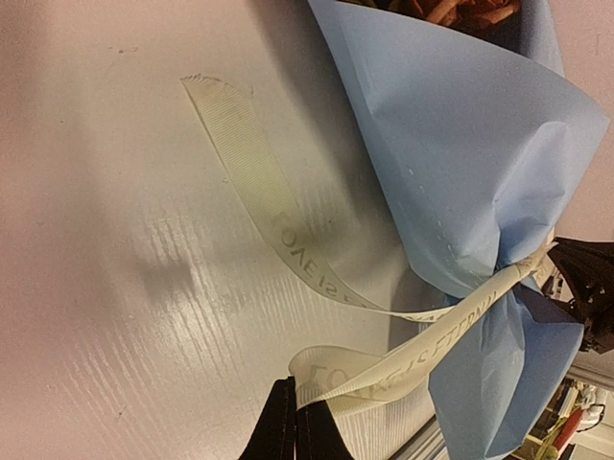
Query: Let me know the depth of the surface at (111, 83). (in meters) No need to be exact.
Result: about 0.10 m
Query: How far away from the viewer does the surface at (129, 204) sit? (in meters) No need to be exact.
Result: about 0.11 m
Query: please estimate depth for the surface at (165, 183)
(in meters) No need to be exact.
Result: about 0.12 m
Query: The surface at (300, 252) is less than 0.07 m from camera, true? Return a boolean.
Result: false
